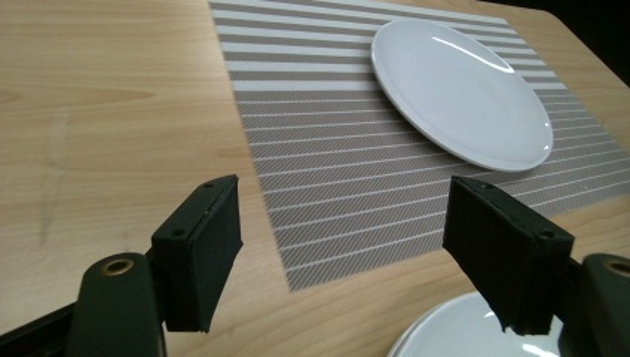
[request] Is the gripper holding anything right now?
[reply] No, its fingers are open with nothing held between them.
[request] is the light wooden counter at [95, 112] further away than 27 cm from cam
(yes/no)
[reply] no
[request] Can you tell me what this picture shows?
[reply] A black two-fingered gripper is open above a light wooden table, with a white plate on a grey and white striped placemat and more white dishware partly visible at the bottom edge.
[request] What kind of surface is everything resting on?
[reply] A light wooden tabletop
